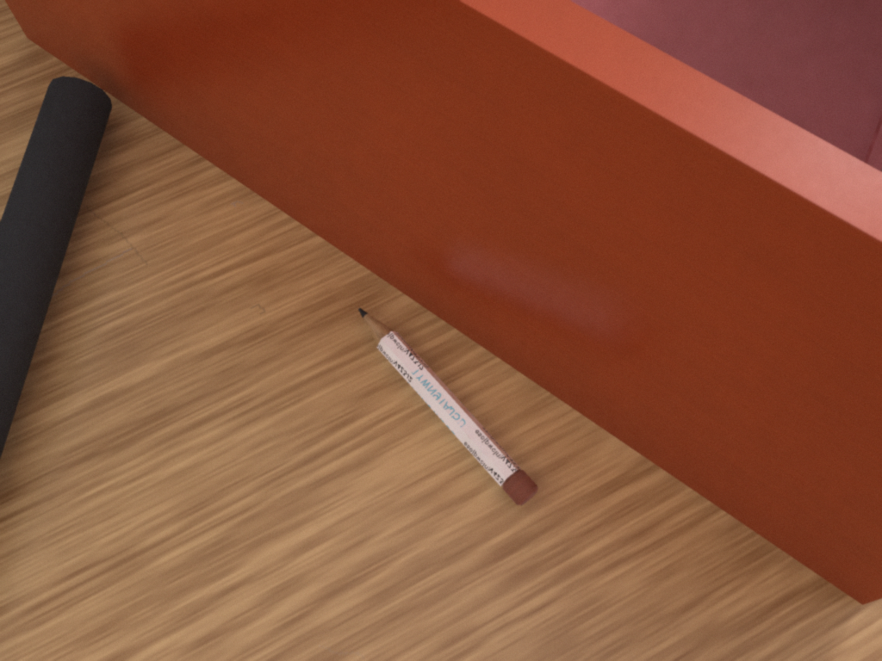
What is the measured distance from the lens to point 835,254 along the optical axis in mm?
186

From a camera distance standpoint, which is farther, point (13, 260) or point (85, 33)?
point (85, 33)

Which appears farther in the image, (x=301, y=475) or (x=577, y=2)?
(x=577, y=2)

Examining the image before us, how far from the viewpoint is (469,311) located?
13.09 inches

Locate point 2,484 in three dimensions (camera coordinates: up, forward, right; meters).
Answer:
(-0.054, 0.332, -0.154)

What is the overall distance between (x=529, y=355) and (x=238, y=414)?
0.351 feet

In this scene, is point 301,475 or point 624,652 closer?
point 624,652

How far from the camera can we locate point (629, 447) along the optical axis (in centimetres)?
33.6

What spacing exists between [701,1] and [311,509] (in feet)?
0.891

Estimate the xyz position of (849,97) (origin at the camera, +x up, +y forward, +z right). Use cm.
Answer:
(9.6, 38.9, 16.8)

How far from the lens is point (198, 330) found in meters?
0.355

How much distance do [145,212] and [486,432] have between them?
0.163 meters

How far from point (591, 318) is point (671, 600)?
106 mm

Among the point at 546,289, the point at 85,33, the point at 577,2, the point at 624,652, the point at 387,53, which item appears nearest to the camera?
the point at 387,53

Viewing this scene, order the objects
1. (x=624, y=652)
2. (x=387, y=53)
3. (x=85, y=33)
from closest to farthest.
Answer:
(x=387, y=53), (x=624, y=652), (x=85, y=33)

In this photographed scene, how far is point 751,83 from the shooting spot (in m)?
0.392

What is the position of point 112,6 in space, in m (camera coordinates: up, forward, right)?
(0.111, 0.323, -0.112)

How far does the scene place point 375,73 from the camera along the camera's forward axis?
24.5 cm

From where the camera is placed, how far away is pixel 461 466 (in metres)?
0.333

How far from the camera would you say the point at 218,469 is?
0.333 metres

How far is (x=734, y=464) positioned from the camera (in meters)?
0.292

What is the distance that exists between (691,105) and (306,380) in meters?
0.198

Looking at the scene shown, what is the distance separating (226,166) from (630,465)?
0.639ft
